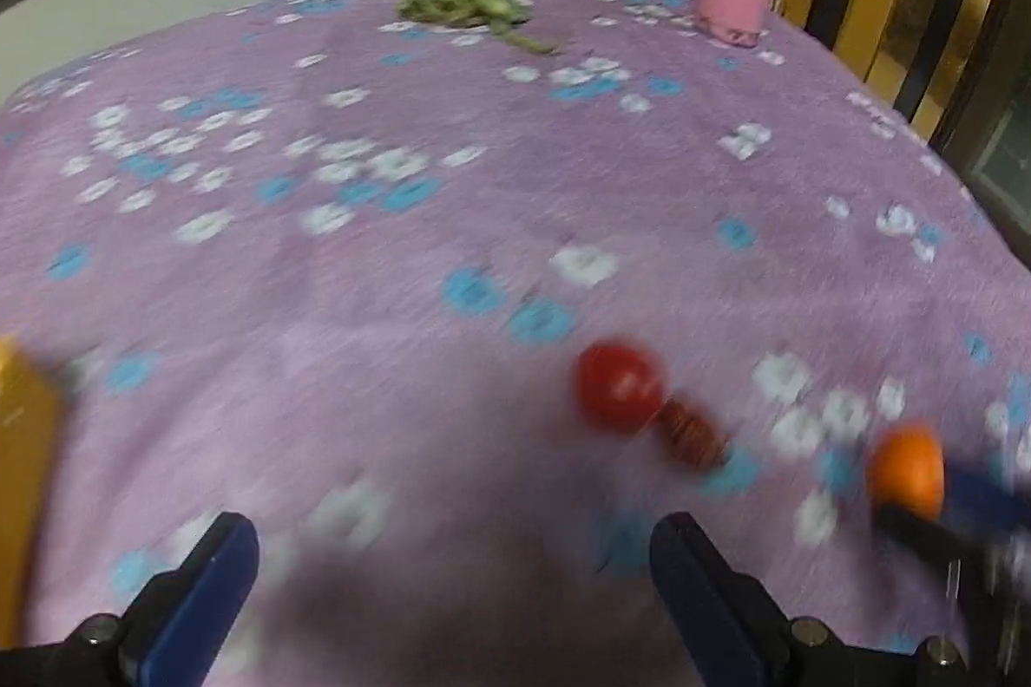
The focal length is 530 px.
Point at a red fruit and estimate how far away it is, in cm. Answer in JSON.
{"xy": [621, 396], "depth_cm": 15.7}
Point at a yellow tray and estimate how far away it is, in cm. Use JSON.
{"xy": [14, 455], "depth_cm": 14.7}
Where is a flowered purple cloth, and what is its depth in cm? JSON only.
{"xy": [318, 248], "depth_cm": 22.4}
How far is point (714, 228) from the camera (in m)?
0.231
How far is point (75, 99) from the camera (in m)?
0.330
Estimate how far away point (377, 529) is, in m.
0.158
